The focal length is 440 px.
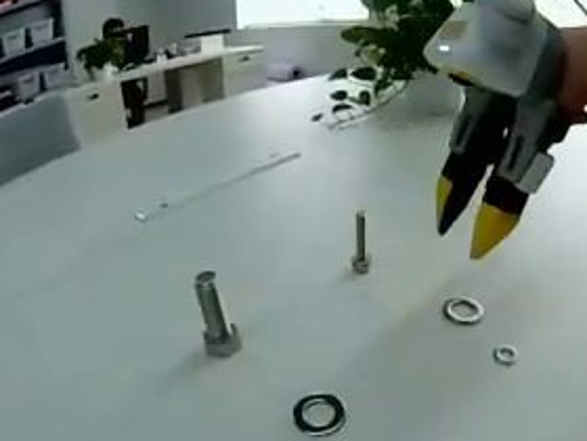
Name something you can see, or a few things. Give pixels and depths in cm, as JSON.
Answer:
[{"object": "small bolt", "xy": [361, 242], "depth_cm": 41.2}, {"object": "large bolt", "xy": [214, 313], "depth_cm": 32.7}]

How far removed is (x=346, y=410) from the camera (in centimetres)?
27.5

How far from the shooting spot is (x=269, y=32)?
12.477 feet

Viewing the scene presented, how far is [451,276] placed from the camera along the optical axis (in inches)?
15.85

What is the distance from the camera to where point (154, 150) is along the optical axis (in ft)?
3.016

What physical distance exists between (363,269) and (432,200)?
19.6 centimetres

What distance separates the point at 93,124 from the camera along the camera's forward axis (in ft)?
8.376

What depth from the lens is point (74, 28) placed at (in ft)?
13.592

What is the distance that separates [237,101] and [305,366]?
3.598 ft

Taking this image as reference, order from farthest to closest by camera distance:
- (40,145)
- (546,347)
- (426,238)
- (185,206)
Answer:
(40,145)
(185,206)
(426,238)
(546,347)

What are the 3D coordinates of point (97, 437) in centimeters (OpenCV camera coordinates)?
(-14.8, 14.6, 27.2)

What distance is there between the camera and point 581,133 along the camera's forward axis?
0.892 meters

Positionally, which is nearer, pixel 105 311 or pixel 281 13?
pixel 105 311

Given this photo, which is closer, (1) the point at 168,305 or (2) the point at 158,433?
(2) the point at 158,433

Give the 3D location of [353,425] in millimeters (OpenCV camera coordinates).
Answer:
(37, 132, 263)

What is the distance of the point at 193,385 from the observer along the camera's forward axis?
311 millimetres

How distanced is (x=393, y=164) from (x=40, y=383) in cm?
56.8

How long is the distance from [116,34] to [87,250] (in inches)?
134.78
